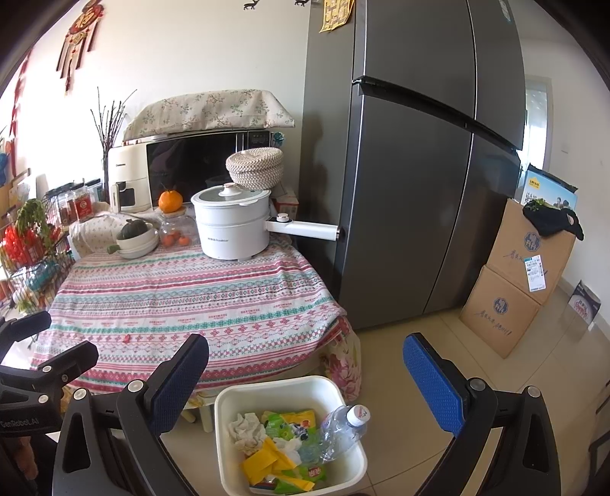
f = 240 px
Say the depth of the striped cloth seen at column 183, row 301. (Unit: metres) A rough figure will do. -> 0.49 metres
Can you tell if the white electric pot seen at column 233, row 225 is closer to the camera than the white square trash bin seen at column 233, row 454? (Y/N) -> N
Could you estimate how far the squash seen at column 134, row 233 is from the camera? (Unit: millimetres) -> 617 millimetres
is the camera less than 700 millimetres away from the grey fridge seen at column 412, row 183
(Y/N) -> Y
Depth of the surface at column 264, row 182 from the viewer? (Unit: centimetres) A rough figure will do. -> 62 centimetres
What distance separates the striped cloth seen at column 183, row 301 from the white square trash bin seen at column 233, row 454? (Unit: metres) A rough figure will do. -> 0.35 metres
